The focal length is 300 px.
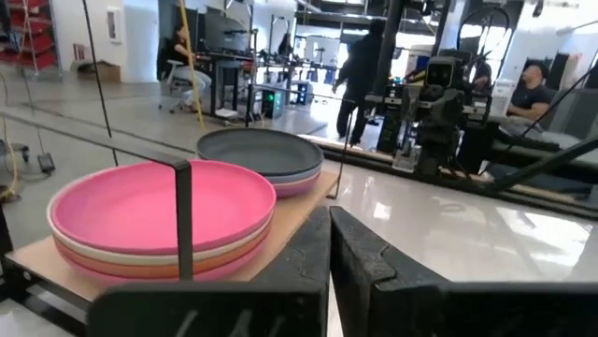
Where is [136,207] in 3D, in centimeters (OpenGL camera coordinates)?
(-16.0, -3.5, -29.2)

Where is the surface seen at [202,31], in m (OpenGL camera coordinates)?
(-1.250, 1.756, -3.784)

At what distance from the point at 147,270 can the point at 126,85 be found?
619.2cm

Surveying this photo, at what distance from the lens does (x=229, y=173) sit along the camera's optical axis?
359 millimetres

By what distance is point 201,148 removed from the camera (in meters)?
0.450

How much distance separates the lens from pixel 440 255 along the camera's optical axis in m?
0.431

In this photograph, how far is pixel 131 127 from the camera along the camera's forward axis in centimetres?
339.9

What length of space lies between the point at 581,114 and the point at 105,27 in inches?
259.74

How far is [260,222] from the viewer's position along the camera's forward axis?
256 mm

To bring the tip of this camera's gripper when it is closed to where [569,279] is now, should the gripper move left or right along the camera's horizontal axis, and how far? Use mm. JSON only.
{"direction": "right", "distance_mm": 359}

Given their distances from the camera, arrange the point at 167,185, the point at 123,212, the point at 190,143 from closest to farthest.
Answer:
the point at 123,212 → the point at 167,185 → the point at 190,143

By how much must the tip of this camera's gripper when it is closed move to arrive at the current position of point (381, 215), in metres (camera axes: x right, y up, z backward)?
(0.127, -0.058, -0.410)

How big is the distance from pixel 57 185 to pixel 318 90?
12.087 feet

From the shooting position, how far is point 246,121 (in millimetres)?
3820

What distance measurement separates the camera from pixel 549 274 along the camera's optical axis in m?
0.416

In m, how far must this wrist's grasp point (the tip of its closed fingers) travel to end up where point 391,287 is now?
0.055

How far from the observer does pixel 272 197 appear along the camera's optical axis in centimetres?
30.4

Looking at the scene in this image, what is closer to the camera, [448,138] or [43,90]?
[448,138]

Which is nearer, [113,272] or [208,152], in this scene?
[113,272]

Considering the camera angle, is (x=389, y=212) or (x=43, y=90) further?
(x=43, y=90)

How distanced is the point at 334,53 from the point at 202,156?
15.420 ft

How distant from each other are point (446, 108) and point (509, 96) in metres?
2.992

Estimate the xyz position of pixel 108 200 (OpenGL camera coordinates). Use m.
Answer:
(-0.178, -0.027, -0.277)

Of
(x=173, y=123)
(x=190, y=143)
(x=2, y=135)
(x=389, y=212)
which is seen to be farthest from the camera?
(x=173, y=123)

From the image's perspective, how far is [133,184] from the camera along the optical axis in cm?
30.9

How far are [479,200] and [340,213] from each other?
65.5cm

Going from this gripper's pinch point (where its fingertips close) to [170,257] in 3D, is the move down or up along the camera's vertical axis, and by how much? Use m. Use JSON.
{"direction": "down", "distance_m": 0.038}
